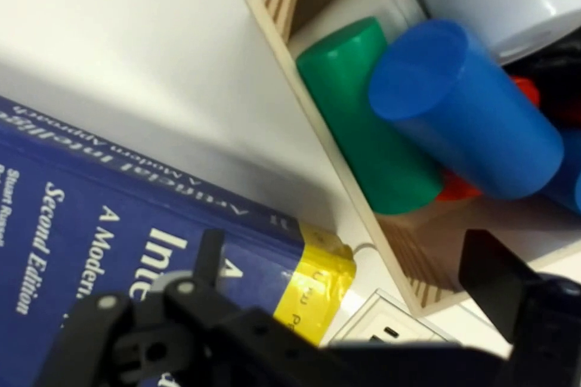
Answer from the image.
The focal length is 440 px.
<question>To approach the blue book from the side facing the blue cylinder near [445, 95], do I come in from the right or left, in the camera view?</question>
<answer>right</answer>
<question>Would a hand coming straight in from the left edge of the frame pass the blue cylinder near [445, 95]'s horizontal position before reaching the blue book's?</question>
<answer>no</answer>
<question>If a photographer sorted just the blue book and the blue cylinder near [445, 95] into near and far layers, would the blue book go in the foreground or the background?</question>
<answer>the background</answer>
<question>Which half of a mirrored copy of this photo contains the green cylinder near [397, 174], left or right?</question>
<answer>left</answer>
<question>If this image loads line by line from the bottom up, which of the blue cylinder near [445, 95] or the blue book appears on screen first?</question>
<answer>the blue book</answer>
